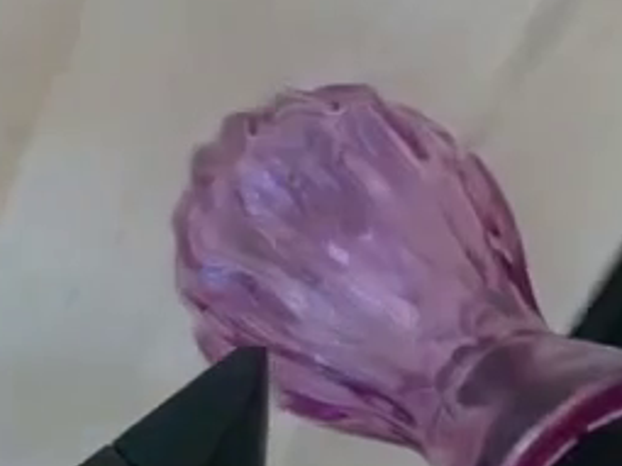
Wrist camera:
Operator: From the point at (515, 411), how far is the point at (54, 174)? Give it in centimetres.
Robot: 12.3
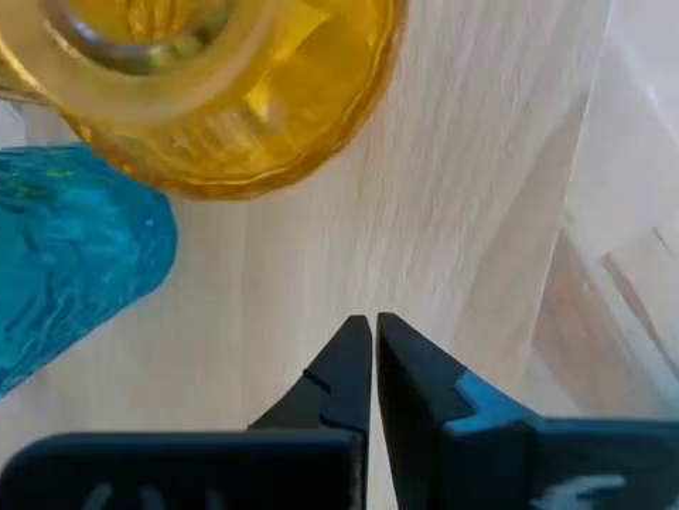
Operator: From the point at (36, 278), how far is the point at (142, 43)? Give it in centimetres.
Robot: 7.2
